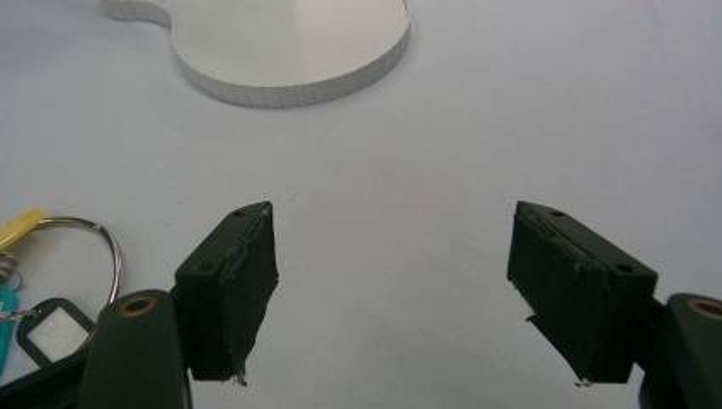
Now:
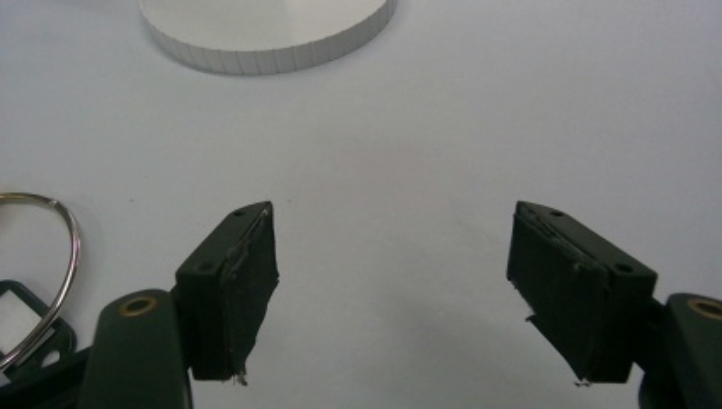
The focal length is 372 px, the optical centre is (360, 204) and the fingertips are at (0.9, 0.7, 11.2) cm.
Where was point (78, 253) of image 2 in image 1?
[120, 273]
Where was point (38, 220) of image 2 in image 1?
[83, 243]
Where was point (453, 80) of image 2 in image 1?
[462, 113]
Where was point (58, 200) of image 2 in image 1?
[101, 224]
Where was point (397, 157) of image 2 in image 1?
[408, 183]
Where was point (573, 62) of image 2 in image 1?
[575, 96]
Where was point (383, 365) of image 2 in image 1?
[395, 382]
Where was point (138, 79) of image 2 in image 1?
[171, 111]
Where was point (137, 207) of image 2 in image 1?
[171, 230]
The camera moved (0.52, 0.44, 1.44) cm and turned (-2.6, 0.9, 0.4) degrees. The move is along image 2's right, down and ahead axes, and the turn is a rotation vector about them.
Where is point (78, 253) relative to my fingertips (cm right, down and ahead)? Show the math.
Same point in image 1: (120, 273)
Lens distortion: small
Without the rotation = (120, 273) rotated by (2.6, -0.9, -0.4) degrees = (114, 258)
Shift in x = 114 − 78 = 36 px
Pixels from centre = 114 − 360 = -246 px
Depth = (focal length × move right − pixels from centre × move ahead) ÷ shift = (372 × 0.52 − (-246) × 1.44) ÷ 36 = (193.44 − (-354.24)) ÷ 36 = 547.68 ÷ 36 = 15.2 cm
Right of the camera ≈ -11.7 cm
Down from the camera ≈ 2.1 cm
Offset = (right, down, depth) − fingertips = (-11.7, 2.1, 15.2) − (0.9, 0.7, 11.2) = (-12.6, 1.4, 4.0) cm
Would closing now pinch that exact spot? no
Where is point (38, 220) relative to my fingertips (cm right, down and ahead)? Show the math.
Same point in image 1: (83, 243)
Lens distortion: small
Without the rotation = (83, 243) rotated by (2.6, -0.9, -0.4) degrees = (75, 228)
Shift in x = 75 − 38 = 37 px
Pixels from centre = 75 − 360 = -285 px
Depth = (focal length × move right − pixels from centre × move ahead) ÷ shift = (372 × 0.52 − (-285) × 1.44) ÷ 37 = (193.44 − (-410.4)) ÷ 37 = 603.84 ÷ 37 = 16.3 cm
Right of the camera ≈ -14.3 cm
Down from the camera ≈ 0.7 cm
Offset = (right, down, depth) − fingertips = (-14.3, 0.7, 16.3) − (0.9, 0.7, 11.2) = (-15.2, 0.0, 5.1) cm
Would closing now pinch that exact spot? no
